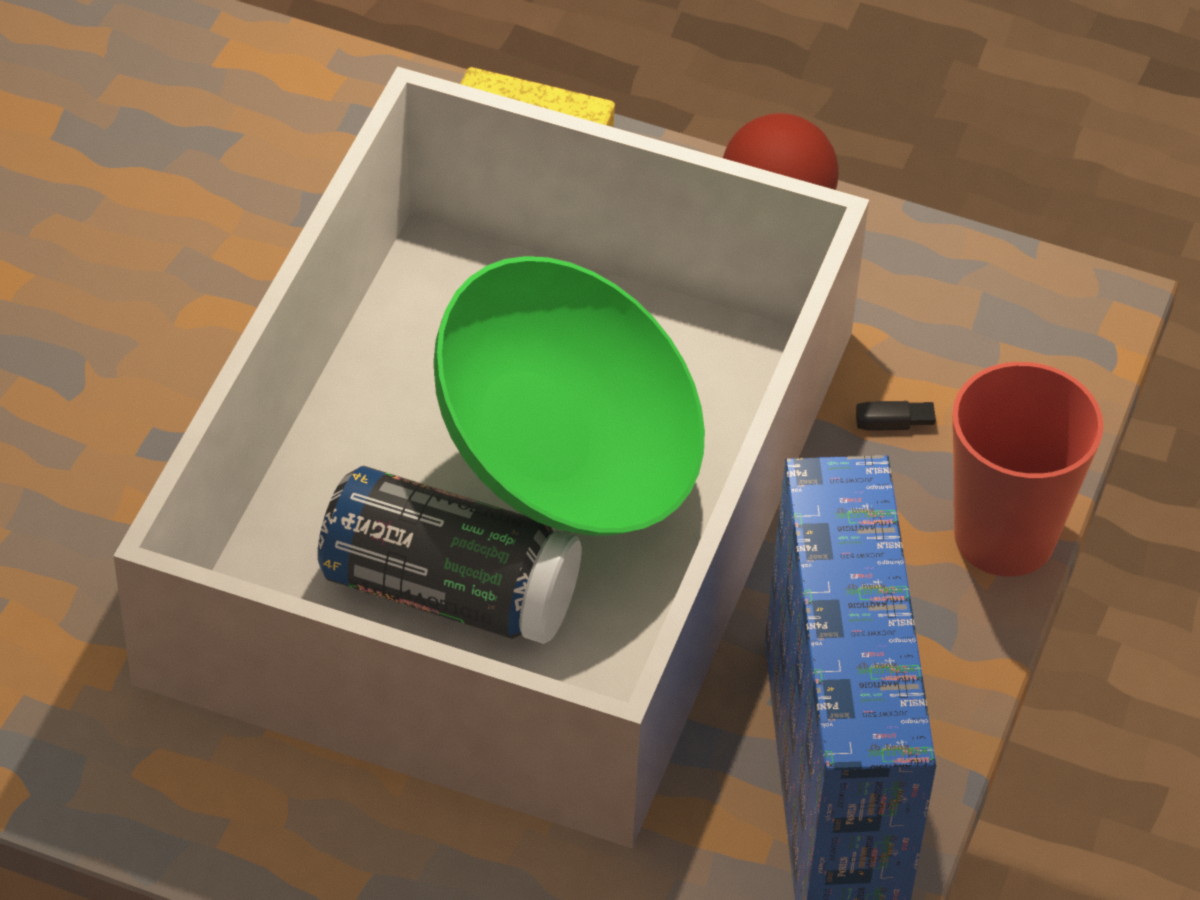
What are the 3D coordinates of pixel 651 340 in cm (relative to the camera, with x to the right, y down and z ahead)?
(3.0, -6.4, 197.8)

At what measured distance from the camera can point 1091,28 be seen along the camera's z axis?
3.349 m

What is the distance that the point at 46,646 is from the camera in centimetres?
190.9

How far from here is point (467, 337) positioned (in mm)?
1934

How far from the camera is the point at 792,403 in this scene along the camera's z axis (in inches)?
75.77

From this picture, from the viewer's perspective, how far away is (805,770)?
1751mm

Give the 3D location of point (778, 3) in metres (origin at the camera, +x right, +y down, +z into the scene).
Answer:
(0.178, -0.446, 3.359)

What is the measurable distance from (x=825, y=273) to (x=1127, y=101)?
1.416m

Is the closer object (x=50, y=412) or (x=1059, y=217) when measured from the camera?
(x=50, y=412)

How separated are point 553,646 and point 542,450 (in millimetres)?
115

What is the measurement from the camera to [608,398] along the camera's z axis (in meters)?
1.979

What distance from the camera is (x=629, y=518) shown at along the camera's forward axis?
1.921 meters

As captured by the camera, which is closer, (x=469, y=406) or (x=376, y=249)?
(x=469, y=406)

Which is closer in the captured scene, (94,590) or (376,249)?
(94,590)

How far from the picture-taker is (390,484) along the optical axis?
6.237ft

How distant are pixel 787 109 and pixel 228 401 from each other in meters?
1.471

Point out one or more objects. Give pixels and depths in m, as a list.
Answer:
- cup (1022, 438): 1.958 m
- jar (448, 555): 1.876 m

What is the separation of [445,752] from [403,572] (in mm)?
113
